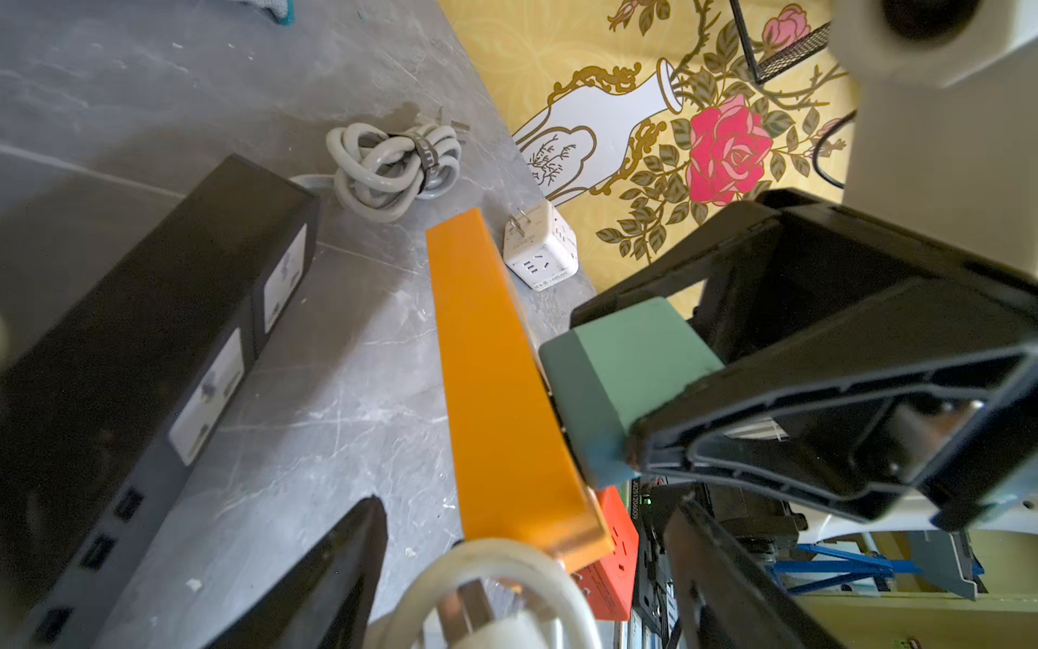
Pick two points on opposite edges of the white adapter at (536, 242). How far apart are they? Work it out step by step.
Physical span: about 7.4 cm
Endpoints: (522, 213), (557, 282)
Span in pixels = sqrt((557 - 522)^2 + (282 - 213)^2) = 77 px
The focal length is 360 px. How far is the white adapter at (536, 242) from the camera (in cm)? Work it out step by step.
Depth = focal length * physical span / span in pixels = 360 * 7.4 / 77 = 34.6 cm
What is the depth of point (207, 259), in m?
0.11
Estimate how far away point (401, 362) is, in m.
0.22
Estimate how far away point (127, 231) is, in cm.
13.9
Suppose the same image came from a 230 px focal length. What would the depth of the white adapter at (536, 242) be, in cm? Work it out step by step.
Depth = focal length * physical span / span in pixels = 230 * 7.4 / 77 = 22.1 cm
